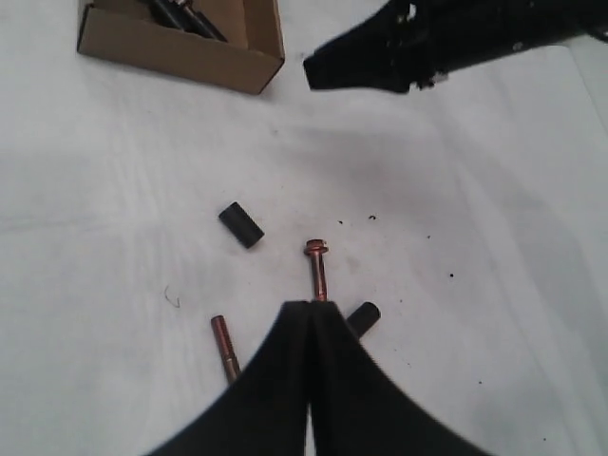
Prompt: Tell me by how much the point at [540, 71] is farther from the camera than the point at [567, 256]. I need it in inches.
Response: About 7.2 in.

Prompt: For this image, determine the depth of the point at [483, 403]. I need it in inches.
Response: About 16.7 in.

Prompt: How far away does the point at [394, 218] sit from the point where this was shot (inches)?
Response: About 18.2 in.

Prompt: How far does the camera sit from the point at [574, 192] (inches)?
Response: About 26.6 in.

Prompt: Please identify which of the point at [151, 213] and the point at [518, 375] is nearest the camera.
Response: The point at [151, 213].

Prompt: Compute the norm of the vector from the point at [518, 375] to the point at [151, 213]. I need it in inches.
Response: About 14.9 in.

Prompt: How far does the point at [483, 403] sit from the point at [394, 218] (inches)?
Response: About 7.2 in.

